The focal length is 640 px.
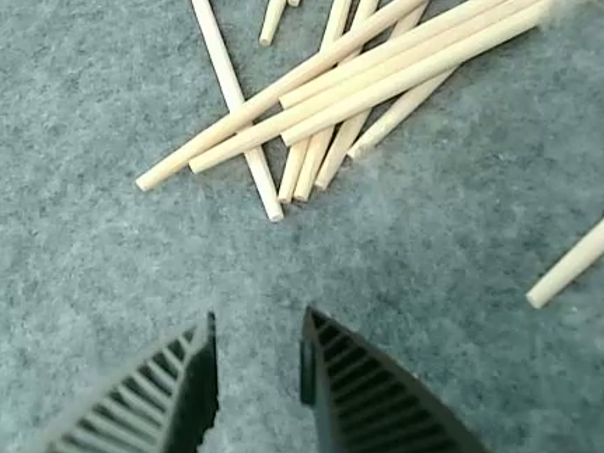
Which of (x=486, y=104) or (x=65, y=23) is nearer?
(x=486, y=104)

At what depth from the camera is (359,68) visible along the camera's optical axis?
0.158 m

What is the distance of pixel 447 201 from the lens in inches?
5.76

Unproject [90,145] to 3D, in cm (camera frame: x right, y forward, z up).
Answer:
(-6.0, 17.9, 2.3)

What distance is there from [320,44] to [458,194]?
2.27 inches

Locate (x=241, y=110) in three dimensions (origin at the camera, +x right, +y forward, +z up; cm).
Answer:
(-1.6, 16.3, 3.0)

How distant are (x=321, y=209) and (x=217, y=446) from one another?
0.059 m

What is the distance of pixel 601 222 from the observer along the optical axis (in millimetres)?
137

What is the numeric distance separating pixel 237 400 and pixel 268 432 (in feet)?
0.033

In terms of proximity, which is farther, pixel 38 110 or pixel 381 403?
pixel 38 110

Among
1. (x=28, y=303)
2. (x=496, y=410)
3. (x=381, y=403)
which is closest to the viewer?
(x=381, y=403)

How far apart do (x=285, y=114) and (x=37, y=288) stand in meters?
0.080

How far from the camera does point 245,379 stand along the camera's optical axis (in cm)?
14.5

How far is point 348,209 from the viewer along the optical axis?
152 mm

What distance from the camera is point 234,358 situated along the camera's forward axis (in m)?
0.147

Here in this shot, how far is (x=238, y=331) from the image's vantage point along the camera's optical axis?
14.9cm

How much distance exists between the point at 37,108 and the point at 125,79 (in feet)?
0.097

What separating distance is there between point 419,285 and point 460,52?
56 mm

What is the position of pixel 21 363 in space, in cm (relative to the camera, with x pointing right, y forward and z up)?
(-7.2, 16.1, -3.5)

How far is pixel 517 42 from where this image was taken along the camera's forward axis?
0.156 m

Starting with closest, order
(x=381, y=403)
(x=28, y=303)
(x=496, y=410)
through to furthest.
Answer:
1. (x=381, y=403)
2. (x=496, y=410)
3. (x=28, y=303)

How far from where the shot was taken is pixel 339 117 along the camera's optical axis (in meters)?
0.154
